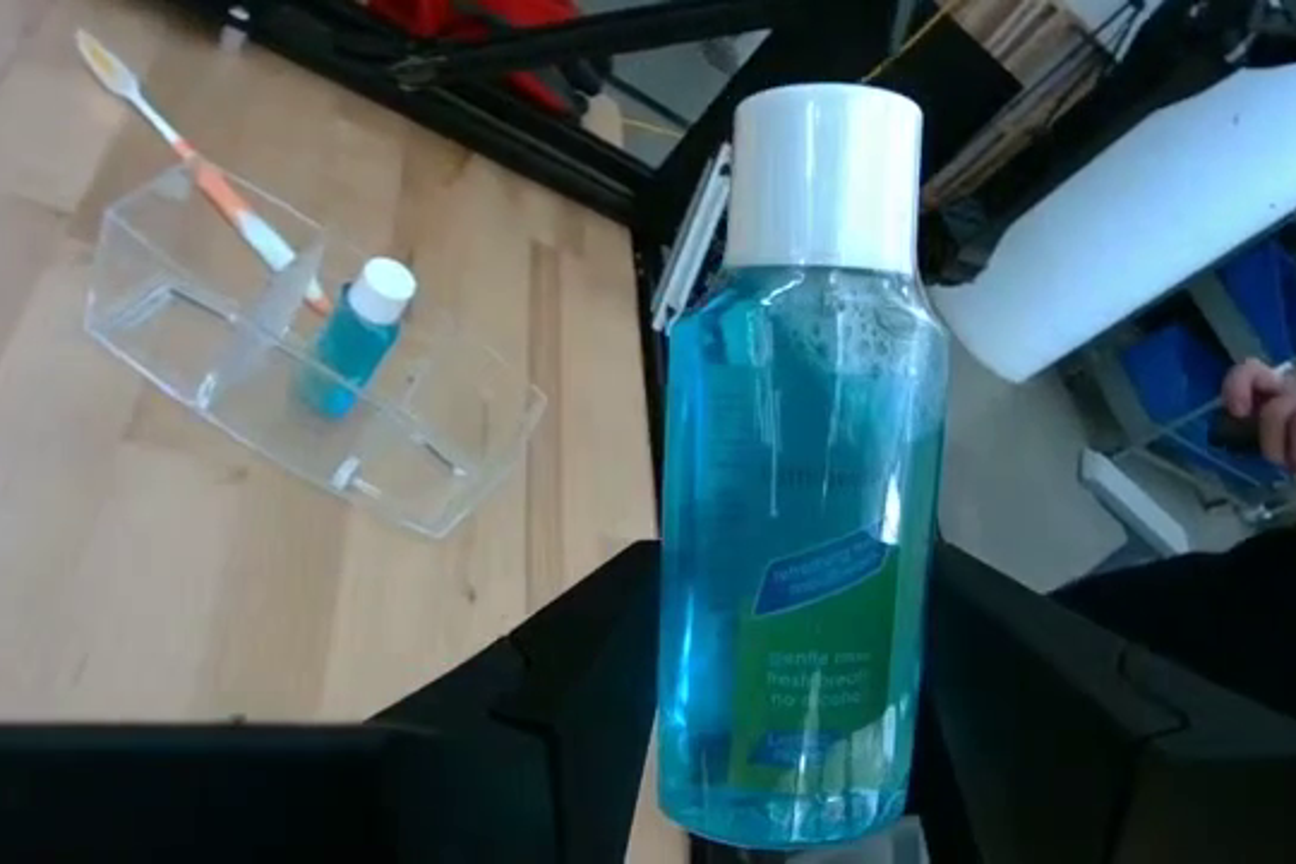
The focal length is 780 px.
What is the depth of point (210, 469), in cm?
34.5
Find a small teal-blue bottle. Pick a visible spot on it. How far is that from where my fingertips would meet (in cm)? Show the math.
Where the fingertips would meet: at (787, 576), depth ≈ 11.0 cm
Small teal-blue bottle: at (807, 387), depth ≈ 8.9 cm
Forward = object depth − fingertip depth = 8.9 − 11.0 = -2.1 cm
Right of the fingertips ≈ 0.0 cm
Down from the fingertips ≈ -2.5 cm
Total distance = √(forward² + right² + down²) = √((-2.1)² + 0.0² + (-2.5)²) = 3.3 cm
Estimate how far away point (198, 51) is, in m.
0.460
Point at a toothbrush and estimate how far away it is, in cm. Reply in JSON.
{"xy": [267, 243], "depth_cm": 42.4}
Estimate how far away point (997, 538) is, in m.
2.435
